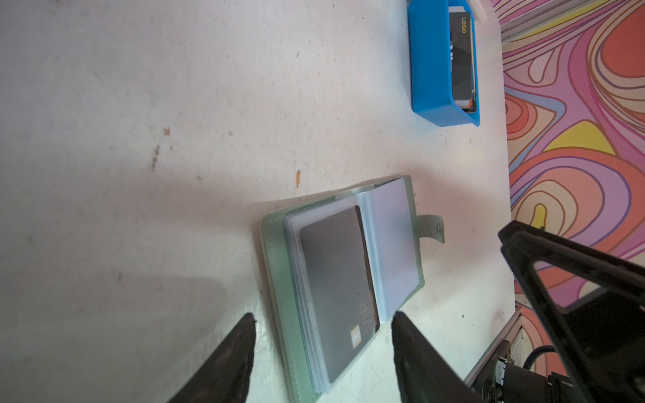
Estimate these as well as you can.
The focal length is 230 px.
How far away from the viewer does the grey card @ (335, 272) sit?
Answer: 136mm from the camera.
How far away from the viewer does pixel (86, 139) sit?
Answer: 77mm from the camera.
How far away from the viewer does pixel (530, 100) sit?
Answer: 616mm from the camera.
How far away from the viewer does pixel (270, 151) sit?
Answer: 123mm from the camera.
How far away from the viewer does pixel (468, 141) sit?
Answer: 363mm from the camera.
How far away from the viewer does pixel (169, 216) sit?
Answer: 91mm from the camera.
